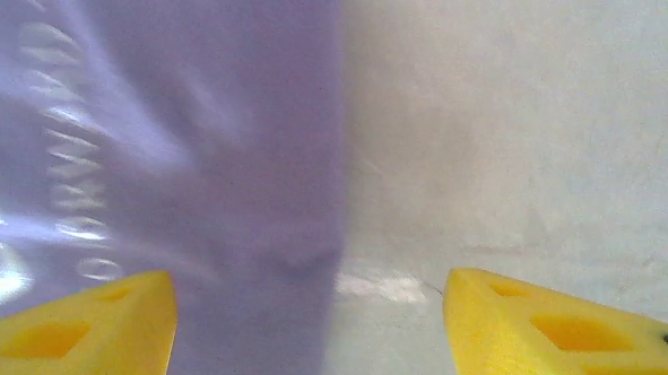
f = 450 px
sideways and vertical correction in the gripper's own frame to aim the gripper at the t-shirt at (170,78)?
38 mm left, 30 mm up.
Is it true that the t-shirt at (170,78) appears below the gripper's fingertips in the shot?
No.
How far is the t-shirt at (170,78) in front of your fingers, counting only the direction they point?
About 48 mm.
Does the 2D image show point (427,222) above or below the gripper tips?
Above.
